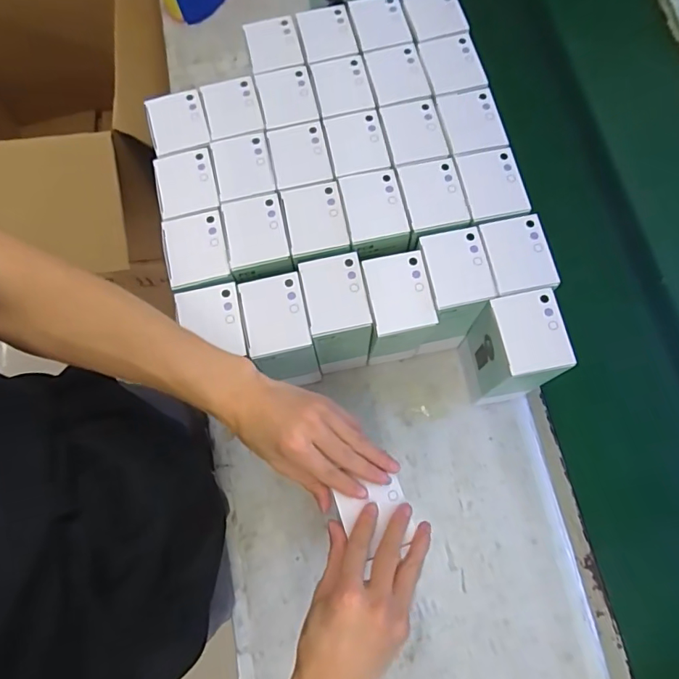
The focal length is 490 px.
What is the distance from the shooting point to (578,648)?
22.22 inches

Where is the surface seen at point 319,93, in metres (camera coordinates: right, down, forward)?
(-0.023, -0.283, 0.568)

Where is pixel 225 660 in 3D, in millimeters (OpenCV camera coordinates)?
(-295, 835, 1287)

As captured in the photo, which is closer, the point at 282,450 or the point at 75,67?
the point at 282,450

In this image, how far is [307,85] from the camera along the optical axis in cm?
57.6

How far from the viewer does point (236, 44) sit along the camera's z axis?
32.90 inches

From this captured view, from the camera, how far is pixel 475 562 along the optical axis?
1.946ft

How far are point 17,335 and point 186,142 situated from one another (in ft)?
0.996

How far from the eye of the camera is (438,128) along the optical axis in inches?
21.35

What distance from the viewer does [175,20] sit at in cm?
88.0

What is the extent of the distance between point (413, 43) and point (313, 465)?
0.492 meters

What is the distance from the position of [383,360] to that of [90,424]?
0.375 metres

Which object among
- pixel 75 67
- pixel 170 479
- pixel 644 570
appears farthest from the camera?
pixel 75 67

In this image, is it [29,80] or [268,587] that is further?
[29,80]

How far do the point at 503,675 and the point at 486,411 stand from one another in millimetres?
299

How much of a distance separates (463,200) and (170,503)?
0.408 m

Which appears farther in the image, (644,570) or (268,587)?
(644,570)

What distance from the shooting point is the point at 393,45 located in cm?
57.9

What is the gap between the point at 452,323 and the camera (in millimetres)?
541

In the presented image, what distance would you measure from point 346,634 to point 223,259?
0.354m

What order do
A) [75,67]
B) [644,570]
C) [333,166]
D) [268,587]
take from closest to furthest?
[333,166] < [268,587] < [644,570] < [75,67]

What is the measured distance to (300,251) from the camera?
0.506m

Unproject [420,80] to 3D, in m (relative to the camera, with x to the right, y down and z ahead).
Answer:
(0.092, -0.294, 0.563)
